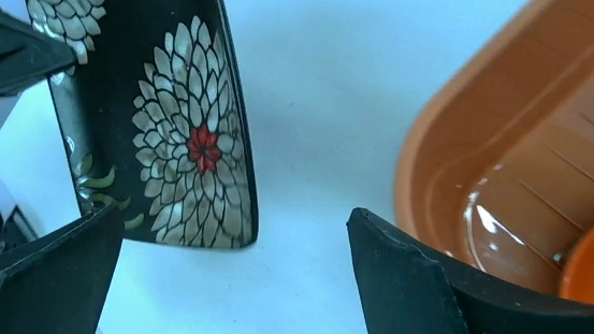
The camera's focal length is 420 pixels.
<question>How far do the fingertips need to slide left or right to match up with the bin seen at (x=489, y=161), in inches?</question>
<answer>right 7.2 inches</answer>
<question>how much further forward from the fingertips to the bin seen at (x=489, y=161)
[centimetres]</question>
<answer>approx. 12.2 centimetres</answer>
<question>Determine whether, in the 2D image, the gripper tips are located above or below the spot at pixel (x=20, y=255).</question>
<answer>above</answer>
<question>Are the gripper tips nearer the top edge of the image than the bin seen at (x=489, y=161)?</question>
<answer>no</answer>
